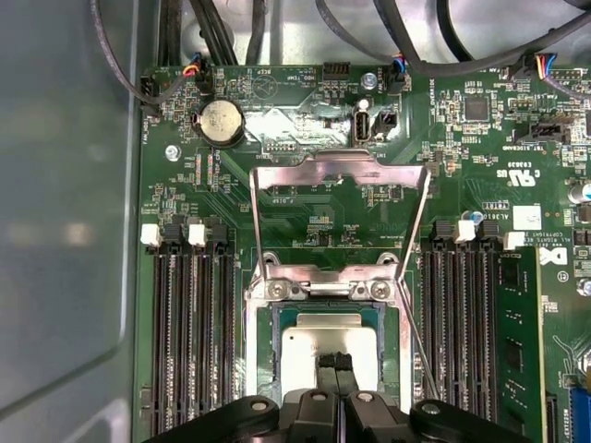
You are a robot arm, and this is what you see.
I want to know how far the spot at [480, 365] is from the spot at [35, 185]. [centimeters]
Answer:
18.7 cm
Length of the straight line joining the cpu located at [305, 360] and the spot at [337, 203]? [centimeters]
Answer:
7.3 cm
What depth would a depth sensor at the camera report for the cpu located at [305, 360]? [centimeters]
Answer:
16.1 cm
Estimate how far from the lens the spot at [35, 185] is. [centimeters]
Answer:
11.0 cm
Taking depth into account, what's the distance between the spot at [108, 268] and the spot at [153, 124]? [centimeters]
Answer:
7.2 cm
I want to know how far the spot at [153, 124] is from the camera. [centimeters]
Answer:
17.7 cm
